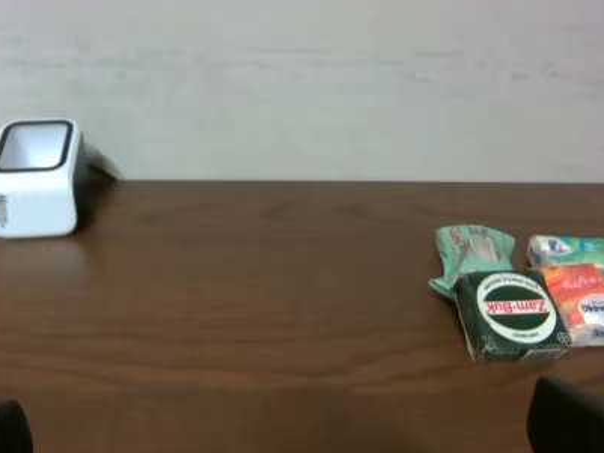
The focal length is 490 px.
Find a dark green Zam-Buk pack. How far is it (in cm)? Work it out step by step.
Position in the image: (514, 327)
Endpoints: (461, 318), (555, 313)
Apparent span = √((555 − 461)² + (318 − 313)²) = 94 px
True span ≈ 6.3 cm
Depth = focal length × true span ÷ apparent span = 490 × 6.3 ÷ 94 = 32.8 cm
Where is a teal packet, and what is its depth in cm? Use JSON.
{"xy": [476, 247], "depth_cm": 41.6}
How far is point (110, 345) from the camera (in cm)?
35.8
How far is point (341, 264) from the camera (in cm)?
45.5
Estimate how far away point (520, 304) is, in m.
0.345
